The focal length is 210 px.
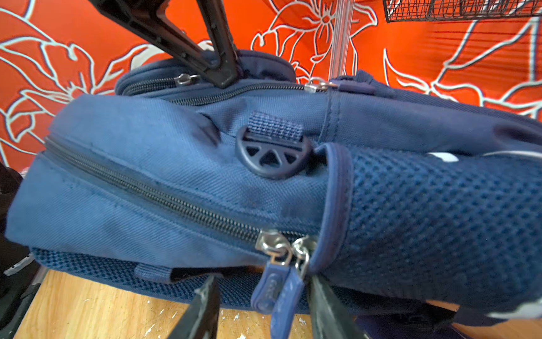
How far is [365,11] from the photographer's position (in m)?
0.581

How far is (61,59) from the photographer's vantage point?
1.465 ft

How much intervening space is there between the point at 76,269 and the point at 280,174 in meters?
0.138

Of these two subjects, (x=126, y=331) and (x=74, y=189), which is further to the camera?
(x=126, y=331)

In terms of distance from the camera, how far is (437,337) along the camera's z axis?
220 mm

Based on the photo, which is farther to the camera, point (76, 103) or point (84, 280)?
point (84, 280)

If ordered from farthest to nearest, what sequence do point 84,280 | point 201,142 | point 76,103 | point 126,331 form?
point 84,280 > point 126,331 > point 76,103 > point 201,142

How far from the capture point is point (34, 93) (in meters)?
0.454

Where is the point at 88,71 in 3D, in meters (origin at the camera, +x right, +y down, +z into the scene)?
(-0.429, -0.216, 0.474)

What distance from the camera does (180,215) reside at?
0.101 meters

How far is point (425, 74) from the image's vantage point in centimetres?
48.1

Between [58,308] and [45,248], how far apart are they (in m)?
0.219

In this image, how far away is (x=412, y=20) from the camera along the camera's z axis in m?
0.453

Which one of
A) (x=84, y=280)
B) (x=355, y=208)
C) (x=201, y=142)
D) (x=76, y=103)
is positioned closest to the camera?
(x=355, y=208)

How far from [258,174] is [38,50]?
0.638 m

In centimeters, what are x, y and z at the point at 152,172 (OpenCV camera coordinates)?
(-5.9, 0.1, 10.3)

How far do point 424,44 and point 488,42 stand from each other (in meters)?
0.113

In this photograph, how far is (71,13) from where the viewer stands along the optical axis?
1.380ft

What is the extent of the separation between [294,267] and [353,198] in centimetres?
3.7

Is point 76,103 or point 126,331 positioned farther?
point 126,331

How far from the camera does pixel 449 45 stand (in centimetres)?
42.9

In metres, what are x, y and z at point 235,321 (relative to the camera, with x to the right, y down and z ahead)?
(-0.041, 0.161, 0.242)

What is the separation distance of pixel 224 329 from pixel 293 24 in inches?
26.81
